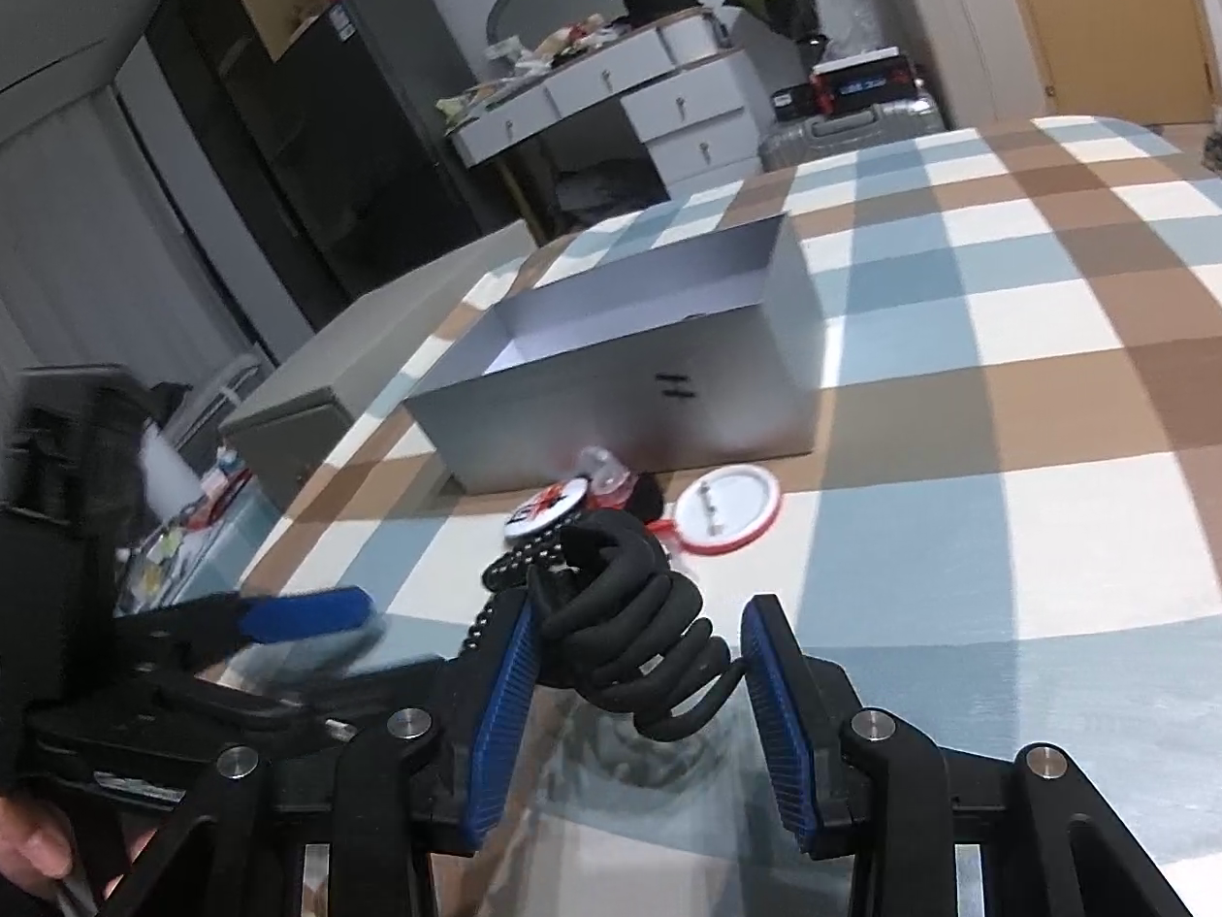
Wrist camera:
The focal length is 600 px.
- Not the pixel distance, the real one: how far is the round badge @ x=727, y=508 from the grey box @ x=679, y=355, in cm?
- Around 6 cm.
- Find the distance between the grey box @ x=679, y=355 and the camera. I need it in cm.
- Around 21 cm.
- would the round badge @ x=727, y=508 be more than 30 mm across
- yes
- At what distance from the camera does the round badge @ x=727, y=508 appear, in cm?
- The round badge @ x=727, y=508 sits about 21 cm away.
